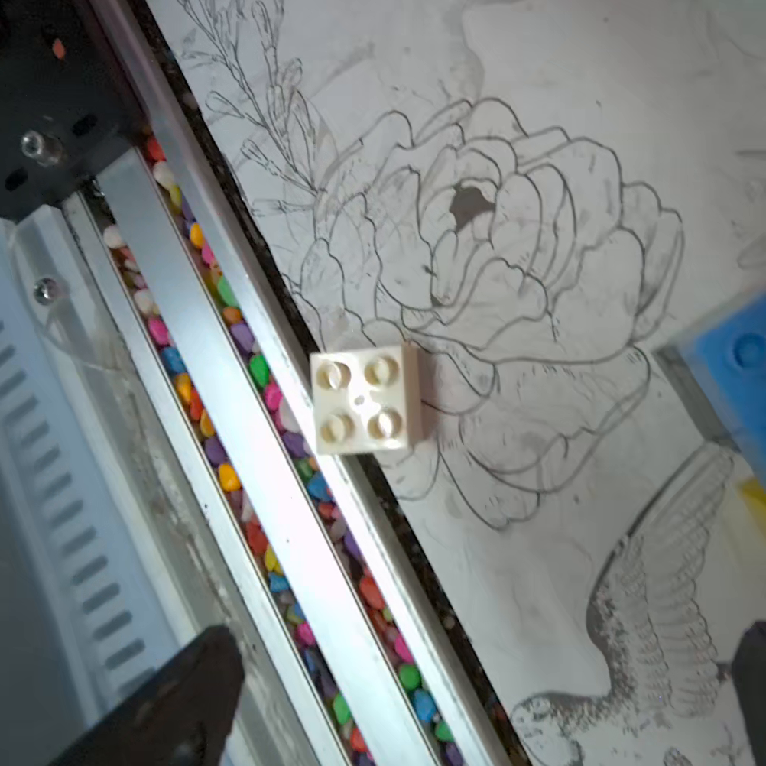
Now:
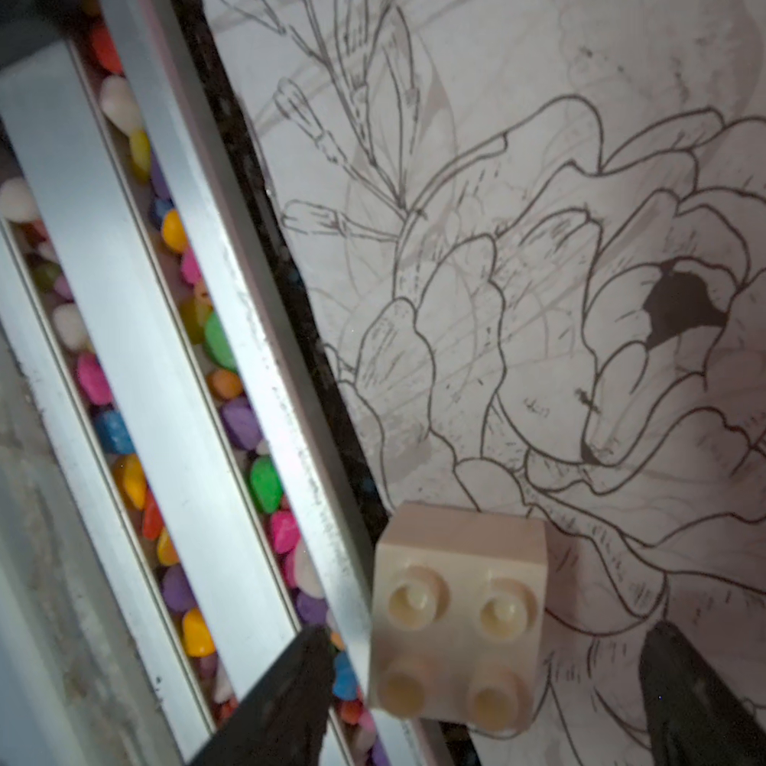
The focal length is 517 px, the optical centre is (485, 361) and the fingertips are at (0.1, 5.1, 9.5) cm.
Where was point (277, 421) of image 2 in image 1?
[260, 325]
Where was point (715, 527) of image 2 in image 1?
[516, 328]
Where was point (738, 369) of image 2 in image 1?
[508, 232]
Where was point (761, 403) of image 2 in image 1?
[525, 248]
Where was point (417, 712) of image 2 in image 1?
[340, 447]
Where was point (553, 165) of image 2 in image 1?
[388, 148]
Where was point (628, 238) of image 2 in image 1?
[434, 176]
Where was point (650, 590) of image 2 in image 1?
[487, 377]
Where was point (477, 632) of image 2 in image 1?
[366, 386]
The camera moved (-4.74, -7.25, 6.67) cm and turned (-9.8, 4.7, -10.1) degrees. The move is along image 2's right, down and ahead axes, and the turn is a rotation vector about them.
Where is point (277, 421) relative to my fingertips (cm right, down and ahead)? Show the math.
Match in image 1: (260, 325)
Lens distortion: small
Corrected for the turn = (260, 325) rotated by (9.8, -4.7, 10.1) degrees = (218, 185)
Shift in y = 185 - 421 = -236 px
Pixels from centre = 185 - 361 = -176 px
Depth = (focal length * move down - pixels from centre * move ahead) / shift = (517 * (-7.25) - (-176) * 6.67) / (-236) = (-3748.25 - (-1173.92)) / (-236) = -2574.33 / (-236) = 10.9 cm
Right of the camera = (x - centre x) * depth / focal length = (277 - 485) * 10.9 / 517 = -4.4 cm
Down from the camera = (y - centre y) * depth / focal length = (421 - 361) * 10.9 / 517 = 1.3 cm
Offset = (right, down, depth) - fingertips = (-4.4, 1.3, 10.9) - (0.1, 5.1, 9.5) = (-4.5, -3.8, 1.4) cm
Would closing now pinch that exact spot? no
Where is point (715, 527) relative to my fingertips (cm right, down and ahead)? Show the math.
Match in image 1: (516, 328)
Lens distortion: small
Corrected for the turn = (516, 328) rotated by (9.8, -4.7, 10.1) degrees = (487, 240)
Shift in y = 240 - 527 = -287 px
Pixels from centre = 240 - 361 = -121 px
Depth = (focal length * move down - pixels from centre * move ahead) / shift = (517 * (-7.25) - (-121) * 6.67) / (-287) = (-3748.25 - (-807.07)) / (-287) = -2941.18 / (-287) = 10.2 cm
Right of the camera: about 4.5 cm
Down from the camera: about 3.1 cm
Offset = (right, down, depth) - fingertips = (4.5, 3.1, 10.2) - (0.1, 5.1, 9.5) = (4.4, -2.0, 0.7) cm
Would closing now pinch that exact spot? no
